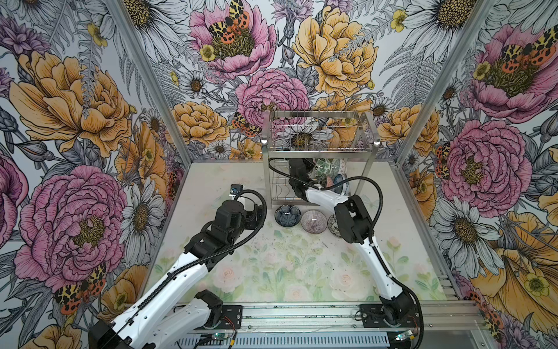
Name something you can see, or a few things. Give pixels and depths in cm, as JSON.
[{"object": "dark blue-grey bowl", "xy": [286, 215], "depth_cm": 99.4}, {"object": "white vented cable duct", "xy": [366, 340], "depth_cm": 71.9}, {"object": "aluminium front rail", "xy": [303, 316], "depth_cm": 76.7}]
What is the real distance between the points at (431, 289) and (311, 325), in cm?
46.6
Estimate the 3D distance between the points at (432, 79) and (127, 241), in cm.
135.8
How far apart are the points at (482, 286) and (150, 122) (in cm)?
140.0
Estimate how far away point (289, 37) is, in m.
0.812
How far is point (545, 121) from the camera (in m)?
0.578
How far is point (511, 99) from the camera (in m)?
0.662
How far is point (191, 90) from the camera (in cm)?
95.5
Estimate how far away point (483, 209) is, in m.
0.760
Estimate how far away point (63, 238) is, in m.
0.557
